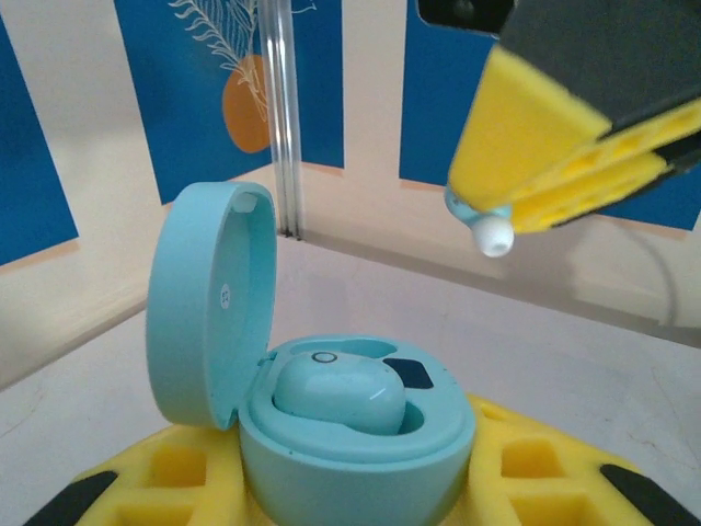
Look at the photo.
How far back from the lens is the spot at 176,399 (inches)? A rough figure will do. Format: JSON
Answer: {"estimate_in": 2}
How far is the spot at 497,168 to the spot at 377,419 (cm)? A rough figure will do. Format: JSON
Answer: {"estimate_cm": 8}
